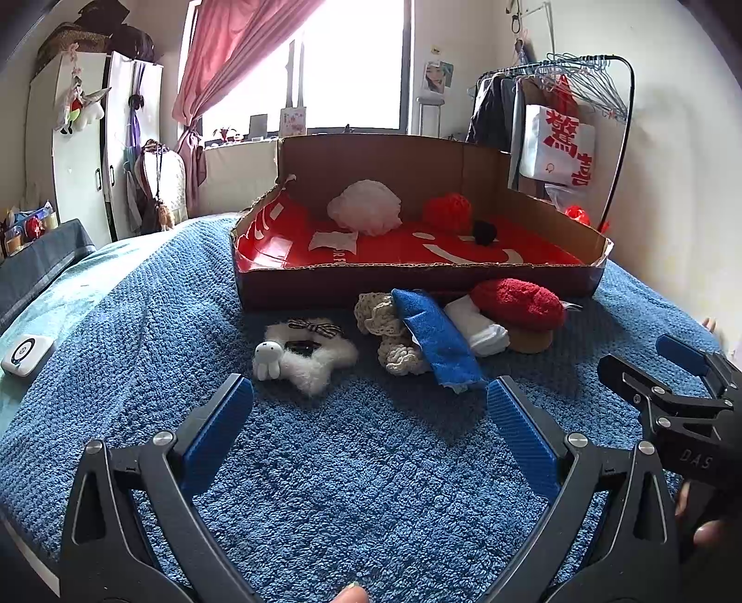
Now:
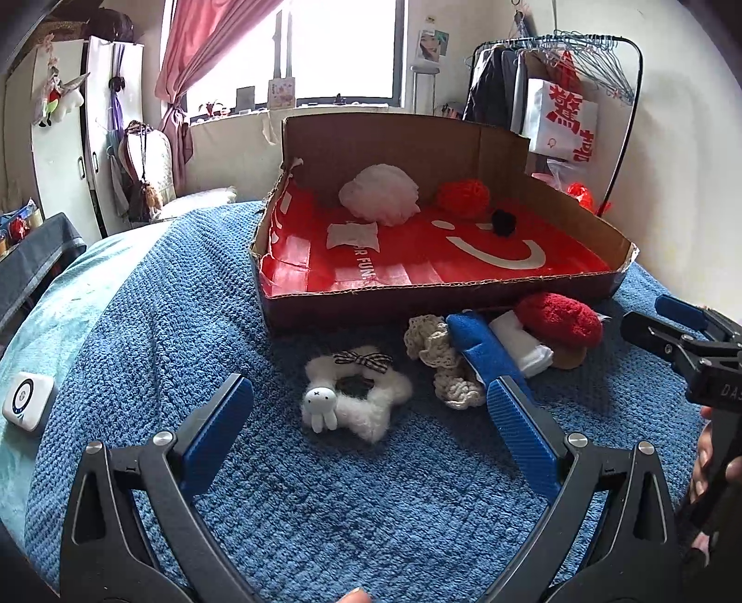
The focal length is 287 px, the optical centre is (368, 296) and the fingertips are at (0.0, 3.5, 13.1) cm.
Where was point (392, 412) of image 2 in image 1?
[333, 371]
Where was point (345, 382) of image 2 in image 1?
[296, 344]
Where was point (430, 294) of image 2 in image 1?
[381, 274]
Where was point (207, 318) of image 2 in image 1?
[195, 300]
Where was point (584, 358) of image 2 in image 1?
[549, 344]
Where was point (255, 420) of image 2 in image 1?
[213, 370]
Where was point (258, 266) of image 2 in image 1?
[235, 245]
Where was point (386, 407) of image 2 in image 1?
[326, 364]
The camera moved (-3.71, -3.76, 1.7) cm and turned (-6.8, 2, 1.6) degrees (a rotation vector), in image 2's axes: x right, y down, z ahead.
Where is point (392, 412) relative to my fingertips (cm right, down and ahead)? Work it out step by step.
In image 1: (333, 371)
Lens distortion: small
With the camera's turn undone = (333, 371) rotated by (6.8, -2, -1.6) degrees = (325, 337)
Parallax in y = 337 - 412 = -75 px
Pixels from centre = 337 - 296 = 41 px
Depth = (focal length * move down - pixels from centre * move ahead) / parallax = (287 * (-3.76) - 41 * 1.7) / (-75) = (-1079.12 - 69.7) / (-75) = -1148.82 / (-75) = 15.3 cm
Right of the camera ~ 1.3 cm
Down from the camera ~ 6.6 cm
Offset = (right, down, depth) - fingertips = (1.3, 6.6, 15.3) - (0.0, 3.5, 13.1) = (1.3, 3.1, 2.2) cm
Would the fingertips close on that exact spot? no
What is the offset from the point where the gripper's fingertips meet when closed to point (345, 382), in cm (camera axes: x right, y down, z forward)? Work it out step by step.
In image 1: (296, 344)
Lens distortion: small
With the camera's turn undone = (296, 344) rotated by (6.8, -2, -1.6) degrees = (287, 312)
Parallax in y = 312 - 382 = -70 px
Pixels from centre = 312 - 296 = 16 px
Depth = (focal length * move down - pixels from centre * move ahead) / parallax = (287 * (-3.76) - 16 * 1.7) / (-70) = (-1079.12 - 27.2) / (-70) = -1106.32 / (-70) = 15.8 cm
Right of the camera = (x - centre x) * depth / focal length = (345 - 368) * 15.8 / 287 = -1.3 cm
Down from the camera = (y - centre y) * depth / focal length = (382 - 296) * 15.8 / 287 = 4.7 cm
Offset = (right, down, depth) - fingertips = (-1.3, 4.7, 15.8) - (0.0, 3.5, 13.1) = (-1.3, 1.2, 2.7) cm
Would the fingertips close on that exact spot? no
